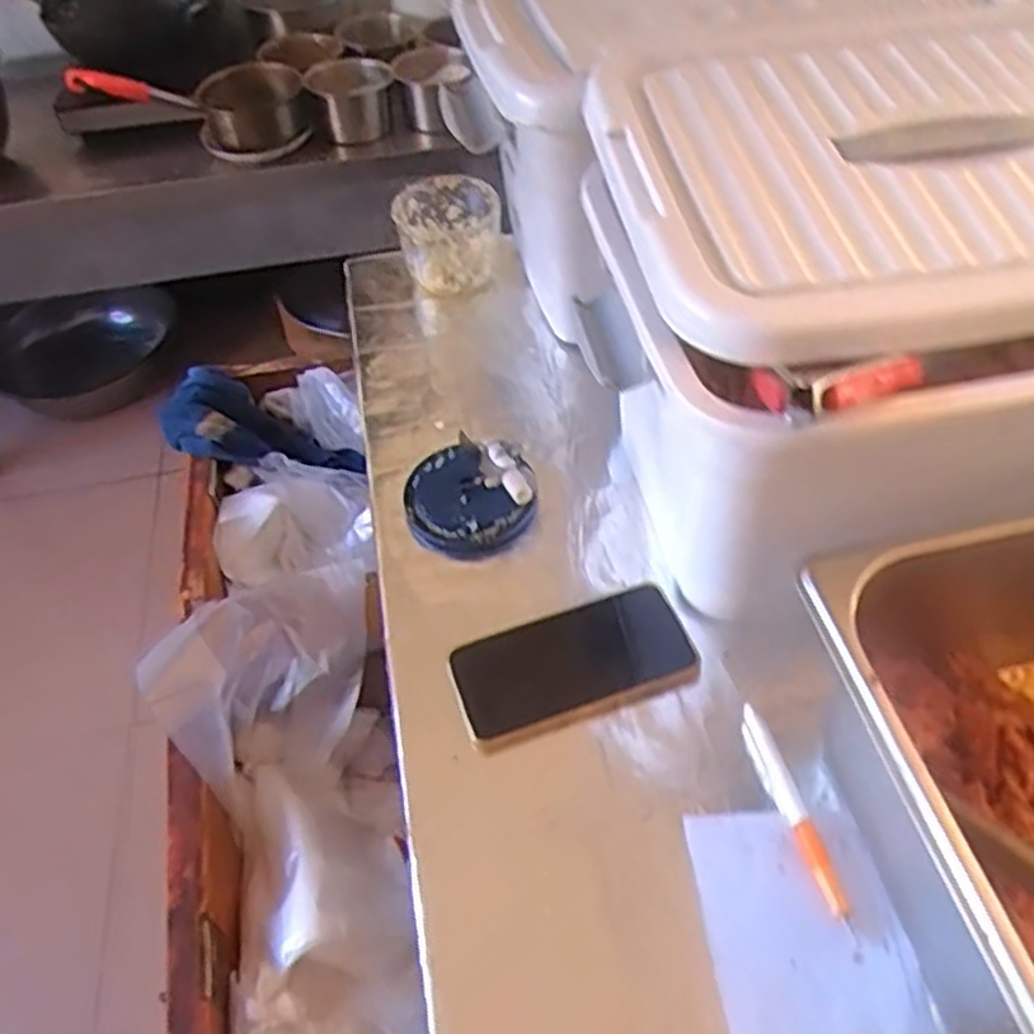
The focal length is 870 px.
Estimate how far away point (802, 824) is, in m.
0.505
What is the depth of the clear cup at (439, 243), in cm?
85.0
